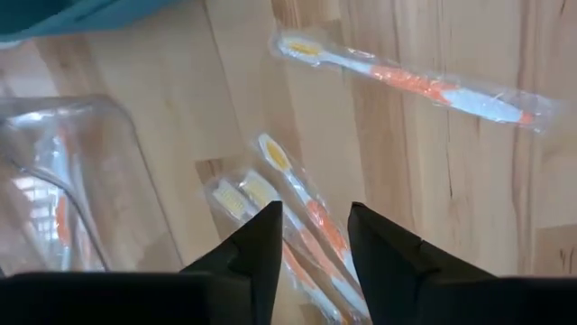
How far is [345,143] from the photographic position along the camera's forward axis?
223 mm

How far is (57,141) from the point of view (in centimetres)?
23.8

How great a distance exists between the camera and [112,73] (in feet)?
0.71

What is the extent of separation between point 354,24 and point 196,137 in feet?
0.47

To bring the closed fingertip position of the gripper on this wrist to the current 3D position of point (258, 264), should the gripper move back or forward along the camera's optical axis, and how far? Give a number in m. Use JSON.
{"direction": "back", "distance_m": 0.047}

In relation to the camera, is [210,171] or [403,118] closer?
[403,118]

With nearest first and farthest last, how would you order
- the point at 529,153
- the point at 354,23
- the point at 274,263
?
1. the point at 274,263
2. the point at 354,23
3. the point at 529,153

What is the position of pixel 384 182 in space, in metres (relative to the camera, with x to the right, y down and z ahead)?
(0.076, 0.016, 0.231)

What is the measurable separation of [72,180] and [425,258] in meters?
0.28

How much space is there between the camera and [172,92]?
219 mm

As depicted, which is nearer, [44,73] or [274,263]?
[274,263]

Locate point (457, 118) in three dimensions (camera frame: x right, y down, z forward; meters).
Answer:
(0.123, -0.032, 0.211)

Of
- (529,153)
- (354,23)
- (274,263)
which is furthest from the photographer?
(529,153)

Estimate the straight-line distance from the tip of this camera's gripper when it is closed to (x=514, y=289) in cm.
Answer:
7.4

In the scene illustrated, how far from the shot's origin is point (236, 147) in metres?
0.23

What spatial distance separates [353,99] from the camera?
212 millimetres

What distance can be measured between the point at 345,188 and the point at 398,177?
4.2 cm

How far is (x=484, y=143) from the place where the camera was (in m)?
0.22

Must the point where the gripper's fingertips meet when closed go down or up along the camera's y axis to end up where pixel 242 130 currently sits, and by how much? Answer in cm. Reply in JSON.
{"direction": "up", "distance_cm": 4.4}

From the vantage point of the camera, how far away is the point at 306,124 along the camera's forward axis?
22.0 cm

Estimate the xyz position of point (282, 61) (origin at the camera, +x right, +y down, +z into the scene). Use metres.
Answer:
(-0.004, -0.071, 0.207)

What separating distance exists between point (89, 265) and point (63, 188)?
0.266ft

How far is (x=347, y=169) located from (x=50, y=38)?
0.788 ft

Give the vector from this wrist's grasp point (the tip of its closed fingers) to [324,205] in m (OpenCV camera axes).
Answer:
(0.019, 0.016, 0.132)

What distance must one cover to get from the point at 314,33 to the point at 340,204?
13.1cm

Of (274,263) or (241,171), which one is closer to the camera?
(274,263)

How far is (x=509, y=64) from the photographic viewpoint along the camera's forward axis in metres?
0.20
